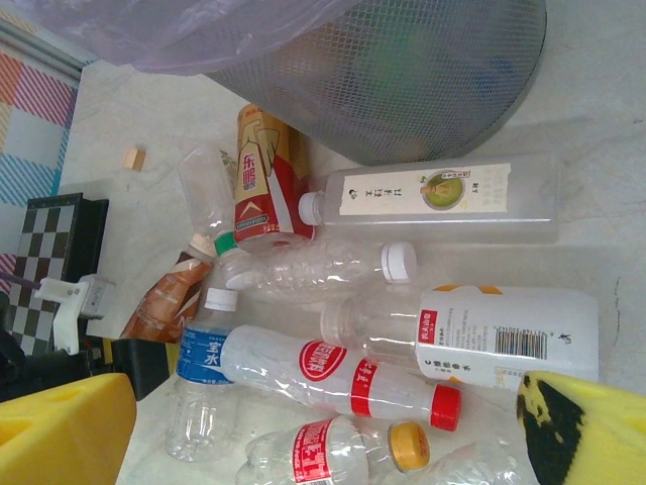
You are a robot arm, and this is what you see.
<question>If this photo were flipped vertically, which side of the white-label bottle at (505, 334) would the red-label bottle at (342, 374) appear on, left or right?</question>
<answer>left</answer>
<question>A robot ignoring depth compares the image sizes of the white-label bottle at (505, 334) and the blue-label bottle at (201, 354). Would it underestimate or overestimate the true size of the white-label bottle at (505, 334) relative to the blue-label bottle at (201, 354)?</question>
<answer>overestimate</answer>
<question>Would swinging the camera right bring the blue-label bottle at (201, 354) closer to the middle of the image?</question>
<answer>no</answer>
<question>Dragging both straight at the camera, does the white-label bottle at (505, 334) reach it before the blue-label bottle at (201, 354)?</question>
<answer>yes</answer>
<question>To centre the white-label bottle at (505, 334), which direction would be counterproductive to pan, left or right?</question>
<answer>left</answer>
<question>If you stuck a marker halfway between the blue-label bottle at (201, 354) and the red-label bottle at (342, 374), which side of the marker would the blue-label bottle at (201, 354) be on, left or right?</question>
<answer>left</answer>
